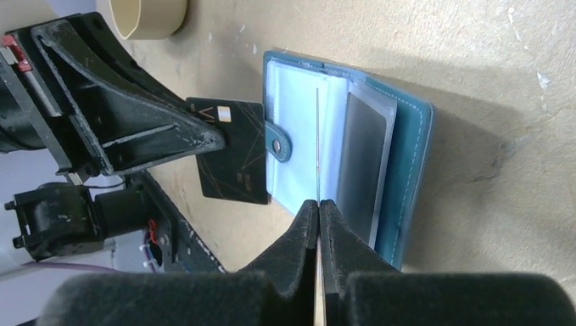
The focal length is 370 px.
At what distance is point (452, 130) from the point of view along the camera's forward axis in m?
0.154

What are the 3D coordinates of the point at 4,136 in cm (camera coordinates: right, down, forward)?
(-18.6, -1.8, 26.0)

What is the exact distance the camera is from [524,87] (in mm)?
127

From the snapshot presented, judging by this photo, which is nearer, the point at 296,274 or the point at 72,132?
the point at 296,274

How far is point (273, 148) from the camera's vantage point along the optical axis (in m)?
0.248

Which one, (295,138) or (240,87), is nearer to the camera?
(295,138)

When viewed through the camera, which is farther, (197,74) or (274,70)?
(197,74)

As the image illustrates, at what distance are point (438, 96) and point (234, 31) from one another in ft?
0.596

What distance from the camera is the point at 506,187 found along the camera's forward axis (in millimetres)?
139

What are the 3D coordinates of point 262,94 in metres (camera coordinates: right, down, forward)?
(-0.018, -0.049, 0.270)

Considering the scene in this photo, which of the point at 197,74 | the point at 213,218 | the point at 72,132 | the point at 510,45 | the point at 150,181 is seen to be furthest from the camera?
the point at 150,181

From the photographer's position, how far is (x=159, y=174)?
1.698 ft

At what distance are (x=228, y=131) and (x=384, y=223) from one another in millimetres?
138

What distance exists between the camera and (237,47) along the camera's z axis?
28.7 cm

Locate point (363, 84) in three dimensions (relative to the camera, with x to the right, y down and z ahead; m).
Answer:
(0.037, -0.038, 0.177)

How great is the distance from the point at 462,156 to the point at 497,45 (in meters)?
0.046

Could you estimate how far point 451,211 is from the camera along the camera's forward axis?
16.1 centimetres

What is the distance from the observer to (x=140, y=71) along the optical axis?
0.869 ft

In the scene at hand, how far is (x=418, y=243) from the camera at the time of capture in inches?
7.07

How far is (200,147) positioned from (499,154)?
0.192 metres

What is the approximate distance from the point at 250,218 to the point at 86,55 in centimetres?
16.9

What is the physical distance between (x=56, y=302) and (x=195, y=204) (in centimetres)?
40.1

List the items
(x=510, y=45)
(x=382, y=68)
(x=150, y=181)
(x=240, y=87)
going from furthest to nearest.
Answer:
(x=150, y=181)
(x=240, y=87)
(x=382, y=68)
(x=510, y=45)
